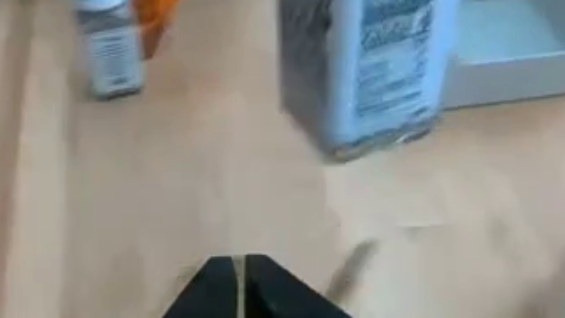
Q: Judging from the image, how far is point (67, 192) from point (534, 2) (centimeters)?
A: 46.2 centimeters.
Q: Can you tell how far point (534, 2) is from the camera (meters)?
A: 0.584 meters.
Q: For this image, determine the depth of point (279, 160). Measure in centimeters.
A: 45.1 centimeters.
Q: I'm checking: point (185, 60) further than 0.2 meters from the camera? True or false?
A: True.
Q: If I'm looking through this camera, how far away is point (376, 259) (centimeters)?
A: 41.0 centimeters.
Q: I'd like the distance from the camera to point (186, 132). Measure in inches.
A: 17.9 inches.
